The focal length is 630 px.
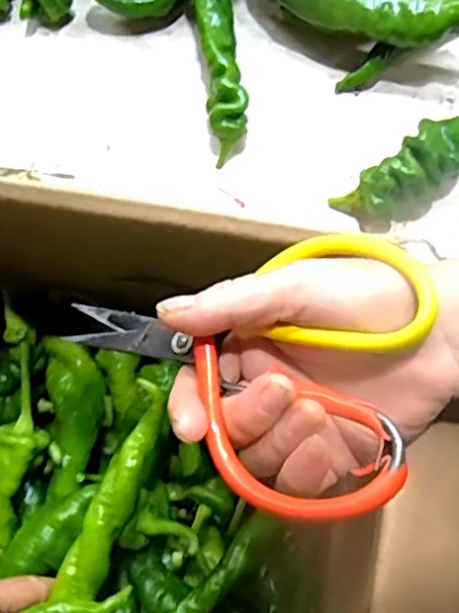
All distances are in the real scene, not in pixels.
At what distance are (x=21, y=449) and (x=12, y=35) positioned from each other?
0.323 metres

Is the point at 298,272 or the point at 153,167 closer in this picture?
the point at 298,272

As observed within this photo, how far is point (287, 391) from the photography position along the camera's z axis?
23.5 cm

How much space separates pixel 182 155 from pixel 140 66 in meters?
0.087

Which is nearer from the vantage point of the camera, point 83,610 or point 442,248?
point 83,610

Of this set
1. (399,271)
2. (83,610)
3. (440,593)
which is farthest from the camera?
(83,610)

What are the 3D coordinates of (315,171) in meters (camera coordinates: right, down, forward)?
(0.065, -0.103, 0.468)

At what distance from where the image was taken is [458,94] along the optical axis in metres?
0.474

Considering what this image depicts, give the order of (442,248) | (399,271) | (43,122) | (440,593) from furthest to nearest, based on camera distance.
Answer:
(43,122) → (442,248) → (440,593) → (399,271)

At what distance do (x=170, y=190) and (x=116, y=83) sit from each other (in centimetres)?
10.6

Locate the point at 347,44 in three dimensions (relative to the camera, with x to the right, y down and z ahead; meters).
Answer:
(0.095, -0.210, 0.489)

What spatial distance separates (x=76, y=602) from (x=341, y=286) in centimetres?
24.5

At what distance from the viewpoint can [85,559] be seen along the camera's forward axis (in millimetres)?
375

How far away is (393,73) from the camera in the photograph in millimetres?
486

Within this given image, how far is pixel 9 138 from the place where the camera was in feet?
1.545

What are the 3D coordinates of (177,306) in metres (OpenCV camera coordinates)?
(-0.021, 0.000, 0.255)

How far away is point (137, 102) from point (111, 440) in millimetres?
261

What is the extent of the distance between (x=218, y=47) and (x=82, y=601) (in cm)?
37.5

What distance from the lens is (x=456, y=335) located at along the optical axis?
0.249m

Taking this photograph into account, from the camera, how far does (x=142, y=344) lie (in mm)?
289

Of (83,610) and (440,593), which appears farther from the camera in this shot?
(83,610)

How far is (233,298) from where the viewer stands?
0.251m

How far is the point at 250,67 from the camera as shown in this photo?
0.492 metres
